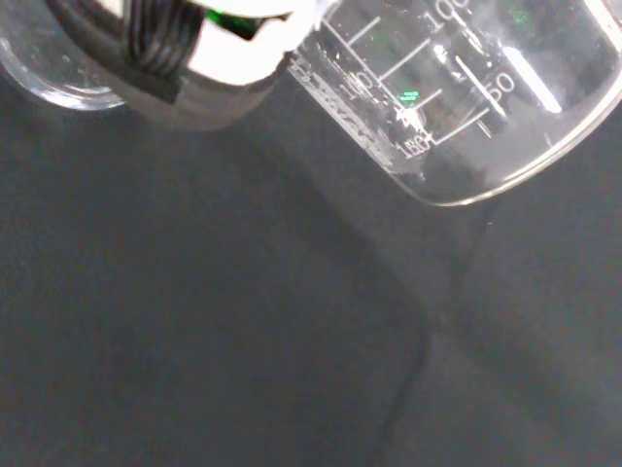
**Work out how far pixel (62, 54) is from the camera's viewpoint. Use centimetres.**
21.6 centimetres

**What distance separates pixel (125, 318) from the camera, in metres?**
0.238 metres

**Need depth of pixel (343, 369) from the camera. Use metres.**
0.299 metres

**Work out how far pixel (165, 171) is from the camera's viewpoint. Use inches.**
9.9 inches

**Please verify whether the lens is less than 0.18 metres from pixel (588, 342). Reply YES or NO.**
NO

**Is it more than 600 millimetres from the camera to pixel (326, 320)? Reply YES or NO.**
NO

